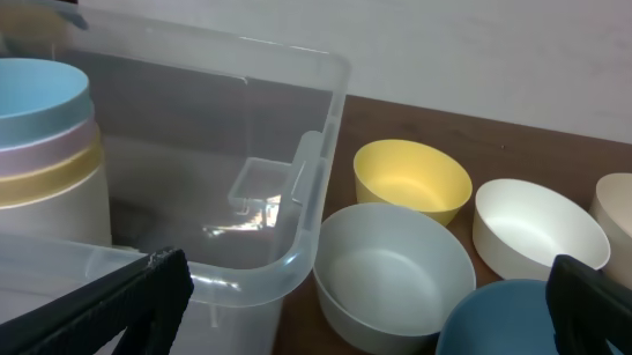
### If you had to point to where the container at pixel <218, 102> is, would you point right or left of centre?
left

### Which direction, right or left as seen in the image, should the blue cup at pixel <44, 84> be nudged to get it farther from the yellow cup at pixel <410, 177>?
left

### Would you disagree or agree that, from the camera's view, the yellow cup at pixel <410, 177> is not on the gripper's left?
agree

